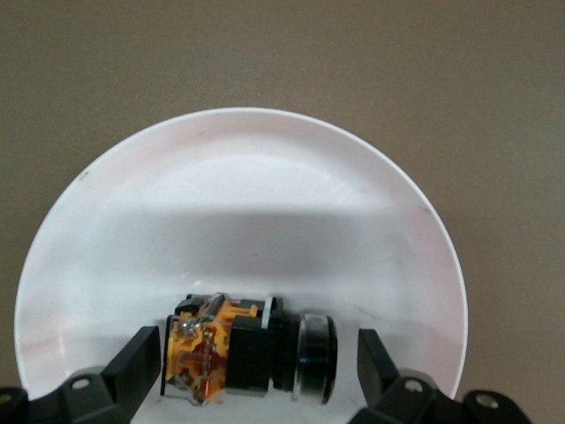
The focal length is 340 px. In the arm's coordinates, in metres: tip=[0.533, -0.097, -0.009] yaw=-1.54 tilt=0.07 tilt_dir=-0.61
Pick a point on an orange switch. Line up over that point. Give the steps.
Orange switch: at (248, 354)
Going straight down, the gripper lands at: (262, 337)
Gap right in the picture ≈ -0.005 m
Gap up in the picture ≈ 0.008 m, after correcting for the viewing angle (in raw pixels, the point is below the landing spot)
Picture right, in the arm's axes = (cos(yaw), sin(yaw)) = (cos(-1.54), sin(-1.54)) = (0.031, -1.000)
Picture up, in the arm's axes = (-sin(yaw), cos(yaw)) = (1.000, 0.031)
Move = gap right · picture right + gap up · picture up = -0.005 · (0.031, -1.000) + 0.008 · (1.000, 0.031) = (0.008, 0.005) m
Goal = tip + move = (0.533, -0.097) + (0.008, 0.005) = (0.541, -0.092) m
Distance to move = √(0.008² + 0.005²) = 0.009 m
Lined up before moving (within 0.02 m)? 0.009 < 0.02, so yes
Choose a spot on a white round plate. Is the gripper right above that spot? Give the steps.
White round plate: at (239, 222)
Going straight down, the gripper lands at: (262, 337)
Gap right in the picture ≈ -0.008 m
Gap up in the picture ≈ 0.056 m
Picture right, in the arm's axes = (cos(yaw), sin(yaw)) = (cos(-1.54), sin(-1.54)) = (0.031, -1.000)
Picture up, in the arm's axes = (-sin(yaw), cos(yaw)) = (1.000, 0.031)
Move = gap right · picture right + gap up · picture up = -0.008 · (0.031, -1.000) + 0.056 · (1.000, 0.031) = (0.056, 0.010) m
Goal = tip + move = (0.533, -0.097) + (0.056, 0.010) = (0.589, -0.087) m
Distance to move = √(0.056² + 0.010²) = 0.057 m
Lined up (within 0.02 m)? 0.057 ≥ 0.02, so no
